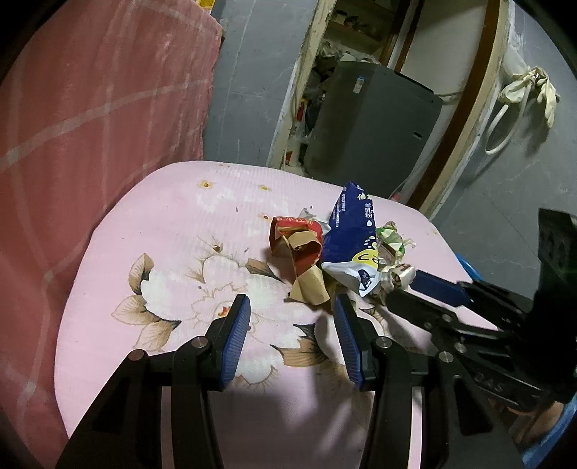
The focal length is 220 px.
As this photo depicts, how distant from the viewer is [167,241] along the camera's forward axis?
153 millimetres

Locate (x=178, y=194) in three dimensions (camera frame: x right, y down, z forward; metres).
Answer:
(-0.112, -0.049, 0.200)

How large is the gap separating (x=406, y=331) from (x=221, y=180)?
0.755ft

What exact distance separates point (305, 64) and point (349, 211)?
520mm

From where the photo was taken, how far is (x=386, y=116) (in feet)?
2.88

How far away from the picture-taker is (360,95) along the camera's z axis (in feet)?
2.75

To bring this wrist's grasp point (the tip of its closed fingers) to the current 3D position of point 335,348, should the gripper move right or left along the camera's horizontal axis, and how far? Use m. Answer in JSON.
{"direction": "right", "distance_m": 0.029}

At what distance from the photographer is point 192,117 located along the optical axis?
13.97 inches

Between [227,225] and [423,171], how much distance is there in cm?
103.7

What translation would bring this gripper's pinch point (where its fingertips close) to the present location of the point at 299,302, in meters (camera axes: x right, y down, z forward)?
(0.007, 0.006, 0.018)

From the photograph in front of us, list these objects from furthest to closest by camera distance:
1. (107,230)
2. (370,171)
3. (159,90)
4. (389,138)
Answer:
(370,171) > (389,138) > (159,90) > (107,230)

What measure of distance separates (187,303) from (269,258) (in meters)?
0.08

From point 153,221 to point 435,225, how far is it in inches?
43.42

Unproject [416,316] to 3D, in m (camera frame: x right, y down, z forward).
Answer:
(0.082, 0.047, 0.120)

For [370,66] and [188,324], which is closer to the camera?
[188,324]

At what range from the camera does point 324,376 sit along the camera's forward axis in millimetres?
111

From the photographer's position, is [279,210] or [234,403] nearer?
[234,403]

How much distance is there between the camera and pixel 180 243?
0.16 metres

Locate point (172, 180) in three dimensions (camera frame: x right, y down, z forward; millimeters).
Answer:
(-130, -69, 215)

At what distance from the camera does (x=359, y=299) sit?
16.3 cm

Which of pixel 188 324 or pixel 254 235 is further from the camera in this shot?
pixel 254 235

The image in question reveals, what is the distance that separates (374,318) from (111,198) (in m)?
0.28

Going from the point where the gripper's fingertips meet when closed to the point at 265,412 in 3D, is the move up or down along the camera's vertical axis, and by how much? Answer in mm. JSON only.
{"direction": "down", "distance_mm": 53}

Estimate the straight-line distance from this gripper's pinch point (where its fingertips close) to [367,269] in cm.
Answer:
5.3

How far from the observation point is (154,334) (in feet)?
0.34

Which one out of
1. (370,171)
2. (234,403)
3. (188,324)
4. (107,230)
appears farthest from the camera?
(370,171)

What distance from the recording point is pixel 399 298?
0.13 m
